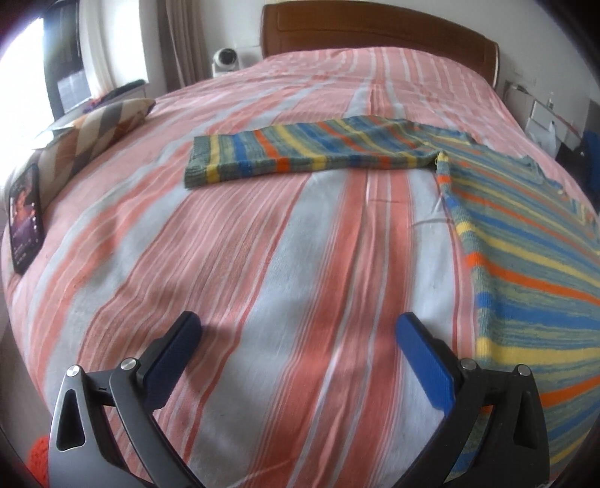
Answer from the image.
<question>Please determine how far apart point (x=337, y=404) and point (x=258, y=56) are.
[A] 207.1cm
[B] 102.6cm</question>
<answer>[A] 207.1cm</answer>
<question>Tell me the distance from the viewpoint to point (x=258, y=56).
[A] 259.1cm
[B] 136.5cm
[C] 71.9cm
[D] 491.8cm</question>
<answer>[B] 136.5cm</answer>
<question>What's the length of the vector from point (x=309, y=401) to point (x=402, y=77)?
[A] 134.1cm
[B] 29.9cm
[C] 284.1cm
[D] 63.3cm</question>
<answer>[A] 134.1cm</answer>
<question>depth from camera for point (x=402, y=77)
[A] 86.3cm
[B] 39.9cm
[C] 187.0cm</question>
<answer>[A] 86.3cm</answer>
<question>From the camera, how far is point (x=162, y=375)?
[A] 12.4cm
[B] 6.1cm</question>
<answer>[B] 6.1cm</answer>
